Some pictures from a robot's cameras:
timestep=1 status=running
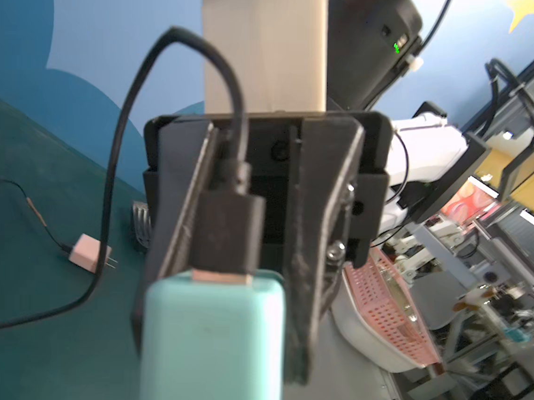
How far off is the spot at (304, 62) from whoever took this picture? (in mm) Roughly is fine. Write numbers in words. one hundred eighteen millimetres
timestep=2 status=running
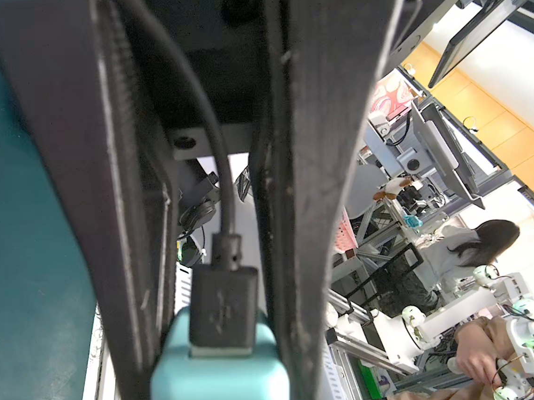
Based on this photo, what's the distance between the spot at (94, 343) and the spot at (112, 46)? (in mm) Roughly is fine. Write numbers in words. three hundred twenty-four millimetres
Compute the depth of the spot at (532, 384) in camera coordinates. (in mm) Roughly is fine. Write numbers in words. six hundred seventy-three millimetres
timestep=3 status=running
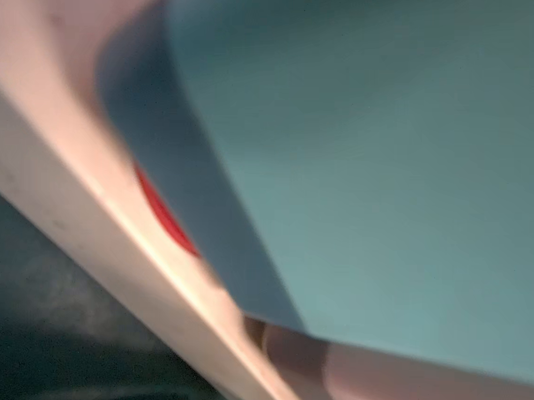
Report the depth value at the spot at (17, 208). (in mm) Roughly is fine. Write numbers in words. fifty-three millimetres
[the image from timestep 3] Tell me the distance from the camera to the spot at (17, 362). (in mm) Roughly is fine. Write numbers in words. fifty-two millimetres
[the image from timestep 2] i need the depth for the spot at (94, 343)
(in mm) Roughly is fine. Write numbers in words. two hundred ninety-one millimetres
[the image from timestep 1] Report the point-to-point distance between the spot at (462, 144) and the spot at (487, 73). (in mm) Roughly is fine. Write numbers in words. three hundred fifty-four millimetres
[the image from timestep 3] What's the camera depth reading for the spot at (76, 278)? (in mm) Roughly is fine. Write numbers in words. sixty-one millimetres
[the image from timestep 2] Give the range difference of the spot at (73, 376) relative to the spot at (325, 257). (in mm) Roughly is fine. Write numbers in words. one hundred ninety-three millimetres
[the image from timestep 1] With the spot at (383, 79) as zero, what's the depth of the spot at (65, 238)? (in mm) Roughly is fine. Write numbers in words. two hundred twelve millimetres
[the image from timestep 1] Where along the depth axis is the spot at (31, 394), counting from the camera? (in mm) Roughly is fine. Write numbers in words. two hundred fifty-six millimetres
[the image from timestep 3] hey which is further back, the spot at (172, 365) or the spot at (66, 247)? the spot at (172, 365)
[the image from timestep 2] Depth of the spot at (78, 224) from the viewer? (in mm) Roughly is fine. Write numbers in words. fifty-eight millimetres
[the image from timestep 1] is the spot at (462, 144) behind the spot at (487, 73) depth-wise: nope
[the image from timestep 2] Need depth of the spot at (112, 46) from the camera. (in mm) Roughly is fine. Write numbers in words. fifty-five millimetres
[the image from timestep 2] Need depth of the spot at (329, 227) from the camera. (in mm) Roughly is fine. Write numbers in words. sixty-five millimetres
